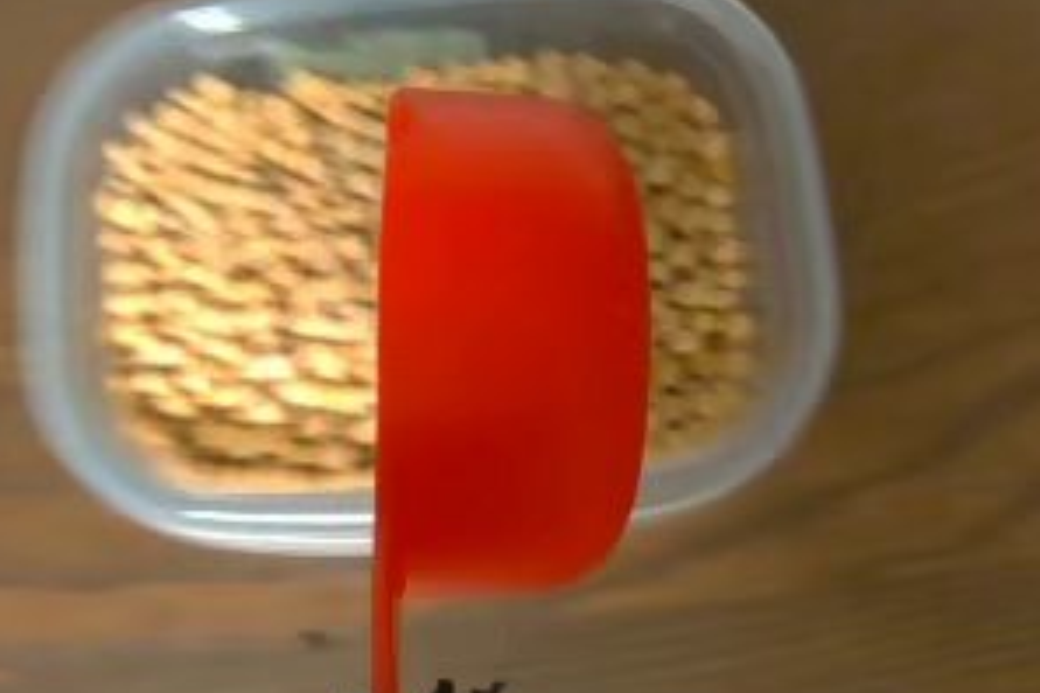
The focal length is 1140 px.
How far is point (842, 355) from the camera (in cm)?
29.1
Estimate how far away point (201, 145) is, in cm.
25.5
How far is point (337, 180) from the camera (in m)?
0.253
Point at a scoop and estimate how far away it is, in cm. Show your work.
Location: (516, 351)
Endpoints: (380, 414), (642, 419)
Apparent size = sqrt((642 - 380)^2 + (419 - 414)^2) = 262 px
Actual size: about 2.4 cm
Distance = focal length * actual size / apparent size = 1140 * 2.4 / 262 = 10.4 cm
